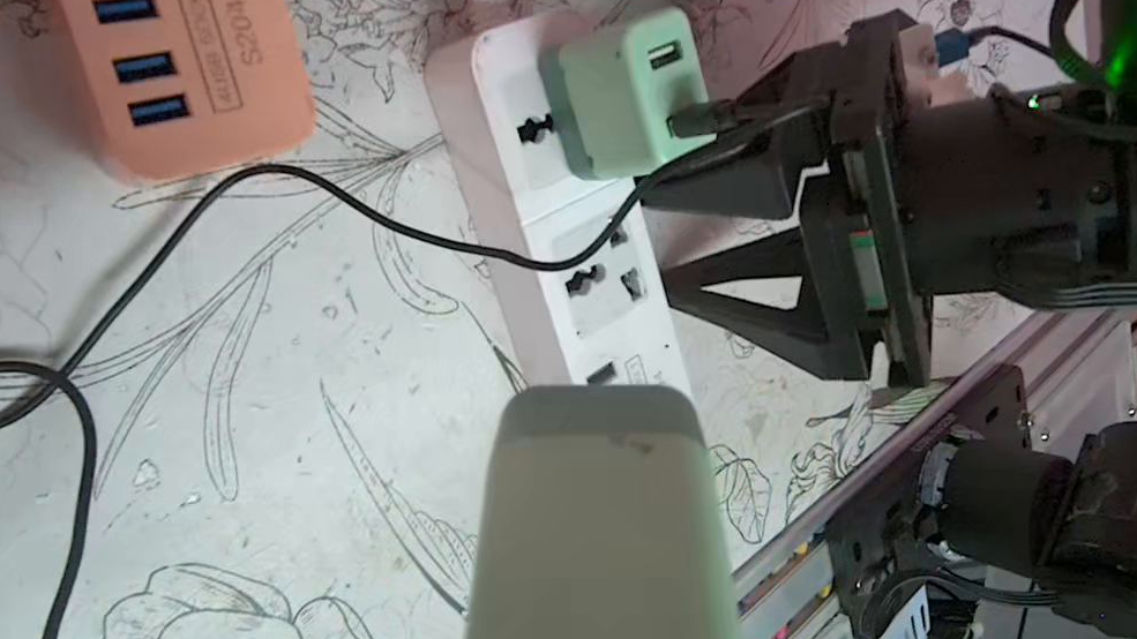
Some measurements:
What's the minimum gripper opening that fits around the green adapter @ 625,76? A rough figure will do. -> ~50 mm
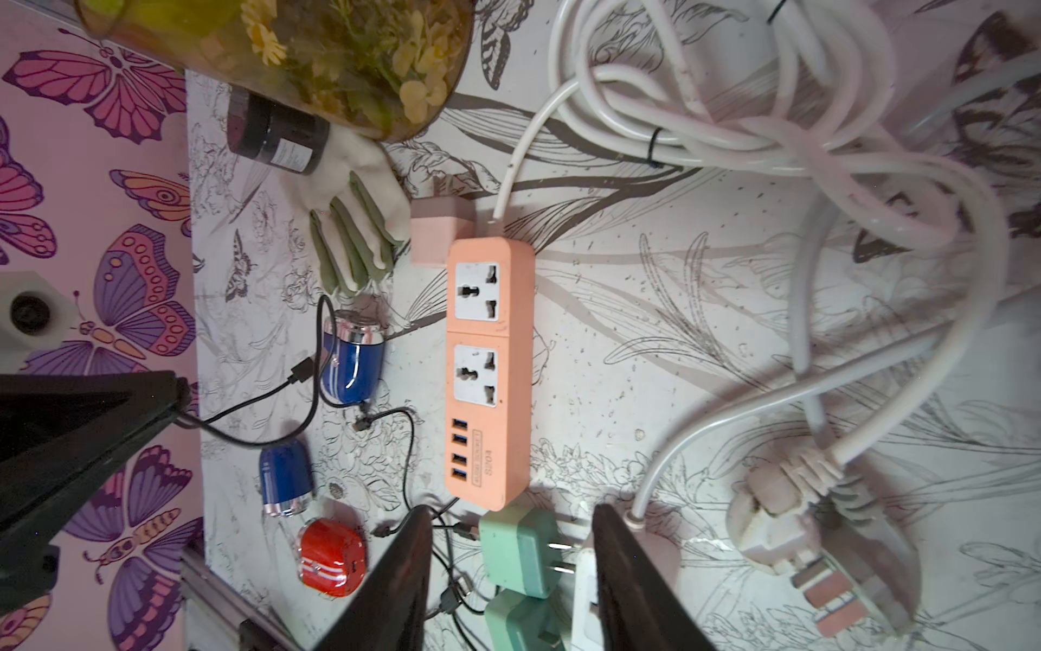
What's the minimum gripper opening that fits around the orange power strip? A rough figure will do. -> ~56 mm
